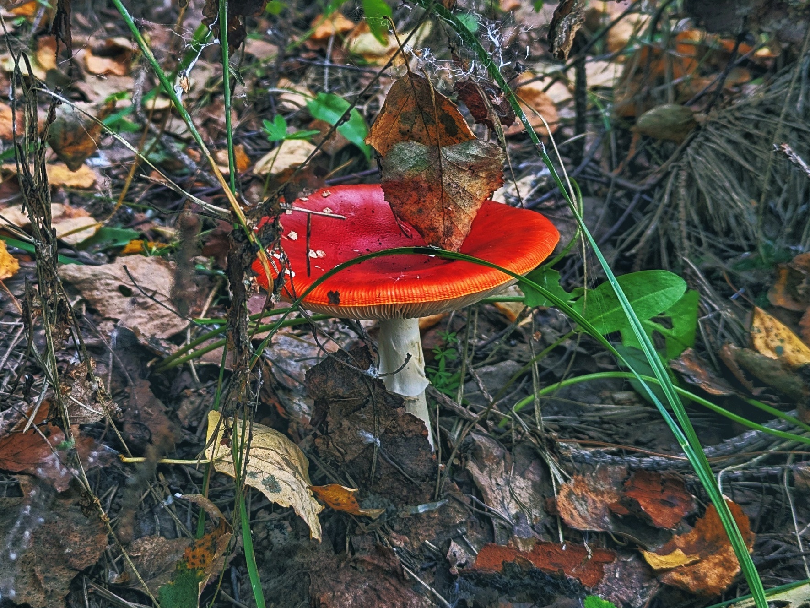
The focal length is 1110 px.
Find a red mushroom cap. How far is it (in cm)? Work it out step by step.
Position in the image: (407, 268)
Edge pixels: (254, 265), (547, 255)
Size in pixels = √((547 − 254)² + (265 − 255)²) = 293 px
Physical size ≈ 11.2 cm
Depth = focal length × physical size ÷ size in pixels = 1110 × 11.2 ÷ 293 = 42.4 cm
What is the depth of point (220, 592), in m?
0.412
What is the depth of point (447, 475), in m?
0.458
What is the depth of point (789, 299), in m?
0.536
